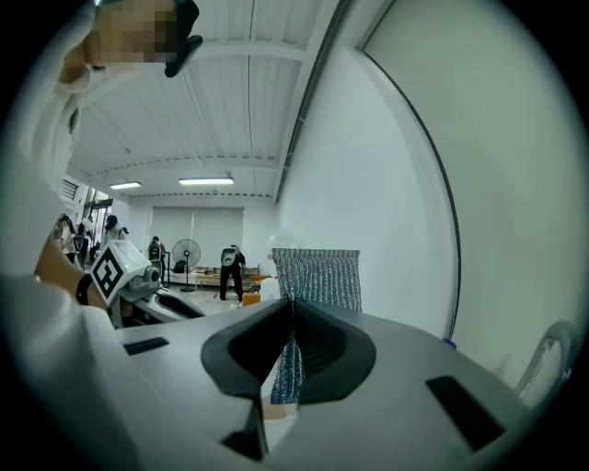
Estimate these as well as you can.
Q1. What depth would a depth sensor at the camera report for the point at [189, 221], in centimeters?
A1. 363

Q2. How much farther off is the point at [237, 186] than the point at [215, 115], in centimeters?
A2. 204

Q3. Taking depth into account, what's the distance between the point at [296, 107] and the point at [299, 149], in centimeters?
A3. 53

